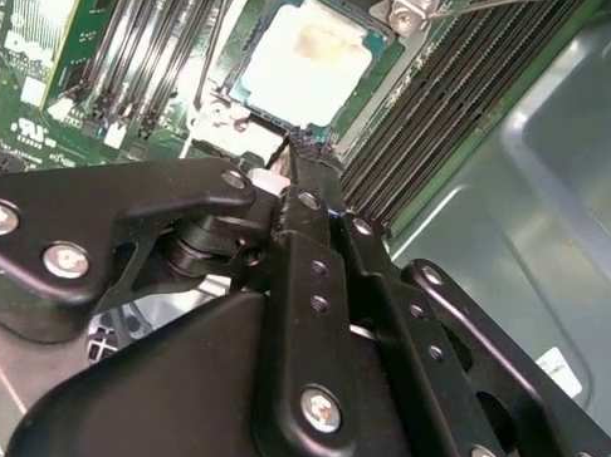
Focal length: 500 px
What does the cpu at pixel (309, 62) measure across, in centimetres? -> I'd estimate 4.3 centimetres.
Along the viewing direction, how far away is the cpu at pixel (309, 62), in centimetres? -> 20.0 centimetres or so.
